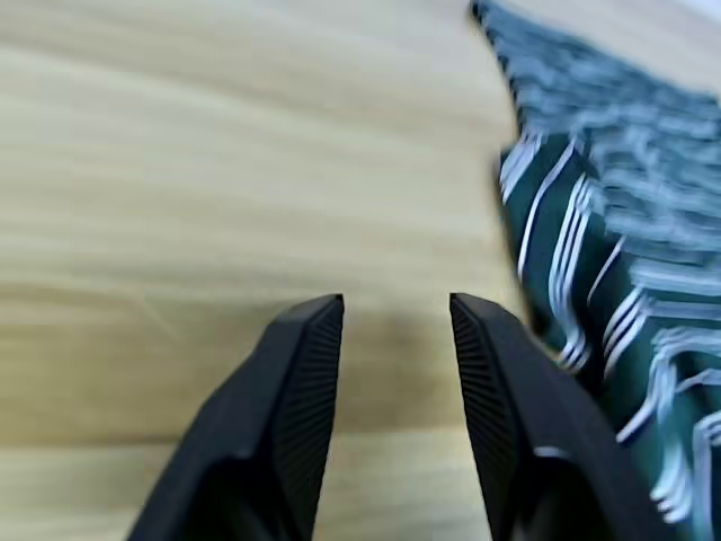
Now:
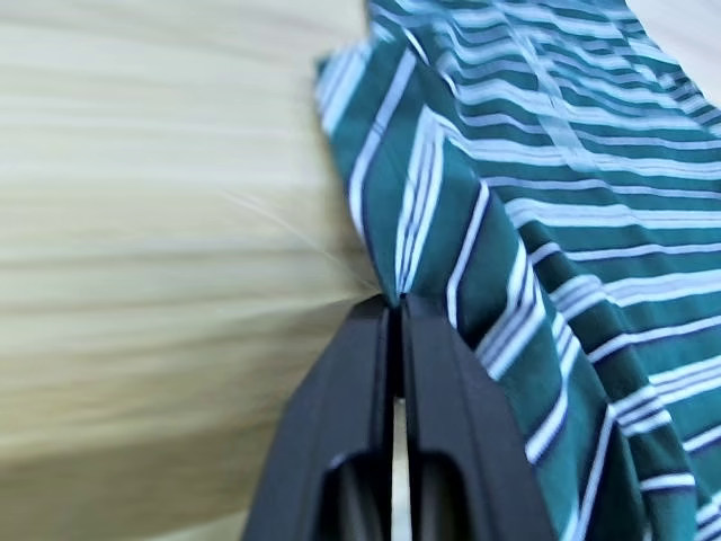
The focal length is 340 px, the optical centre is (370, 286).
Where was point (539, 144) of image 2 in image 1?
[648, 224]
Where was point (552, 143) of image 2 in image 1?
[659, 224]
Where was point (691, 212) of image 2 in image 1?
out of view
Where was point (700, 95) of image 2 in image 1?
out of view
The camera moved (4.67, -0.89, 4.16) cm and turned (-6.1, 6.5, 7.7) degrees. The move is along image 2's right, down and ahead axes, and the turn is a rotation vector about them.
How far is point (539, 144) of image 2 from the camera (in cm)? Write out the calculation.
Match in image 1: (648, 224)
Lens distortion: small
Corrected for the turn = (648, 224) rotated by (6.1, -6.5, -7.7) degrees = (584, 160)
Shift in x = 584 − 539 = 45 px
Pixels from centre = 584 − 370 = 214 px
Depth = (focal length × move right − pixels from centre × move ahead) / shift = (340 × 4.67 − 214 × 4.16) / 45 = (1587.8 − 890.24) / 45 = 697.56 / 45 = 15.5 cm
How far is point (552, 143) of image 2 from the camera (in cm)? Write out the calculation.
Match in image 1: (659, 224)
Lens distortion: small
Corrected for the turn = (659, 224) rotated by (6.1, -6.5, -7.7) degrees = (593, 159)
Shift in x = 593 − 552 = 41 px
Pixels from centre = 593 − 370 = 223 px
Depth = (focal length × move right − pixels from centre × move ahead) / shift = (340 × 4.67 − 223 × 4.16) / 41 = (1587.8 − 927.68) / 41 = 660.12 / 41 = 16.1 cm
